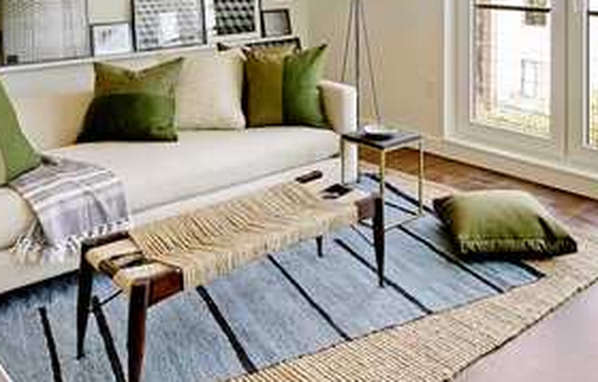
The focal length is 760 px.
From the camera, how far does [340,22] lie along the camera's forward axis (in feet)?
20.1

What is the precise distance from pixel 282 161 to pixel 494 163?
5.59 feet

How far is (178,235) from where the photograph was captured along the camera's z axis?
3.00 m

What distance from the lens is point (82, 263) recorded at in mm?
2861

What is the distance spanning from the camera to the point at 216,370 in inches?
109

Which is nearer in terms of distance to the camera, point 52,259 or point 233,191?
point 52,259

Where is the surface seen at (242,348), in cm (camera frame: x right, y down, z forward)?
(-20, 58, 291)

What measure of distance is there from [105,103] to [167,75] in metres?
0.38

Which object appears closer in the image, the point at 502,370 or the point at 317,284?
the point at 502,370

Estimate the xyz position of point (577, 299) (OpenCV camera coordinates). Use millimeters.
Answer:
(1201, 467, 3227)

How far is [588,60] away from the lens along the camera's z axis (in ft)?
15.2

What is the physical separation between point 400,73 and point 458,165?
2.93ft

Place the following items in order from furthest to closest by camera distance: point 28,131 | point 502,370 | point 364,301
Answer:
point 28,131, point 364,301, point 502,370

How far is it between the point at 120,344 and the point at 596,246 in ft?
7.69

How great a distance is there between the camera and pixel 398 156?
5.69m

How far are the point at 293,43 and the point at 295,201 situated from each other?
3.11 metres

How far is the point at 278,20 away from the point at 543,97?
2.31 meters

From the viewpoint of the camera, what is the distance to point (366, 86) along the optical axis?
6133mm

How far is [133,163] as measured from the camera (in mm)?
3739

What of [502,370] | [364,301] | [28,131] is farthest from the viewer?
[28,131]

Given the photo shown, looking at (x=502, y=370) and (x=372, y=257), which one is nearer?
(x=502, y=370)

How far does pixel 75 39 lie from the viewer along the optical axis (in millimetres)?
5015

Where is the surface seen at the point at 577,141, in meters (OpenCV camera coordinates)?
(1.80, -0.32, 4.78)
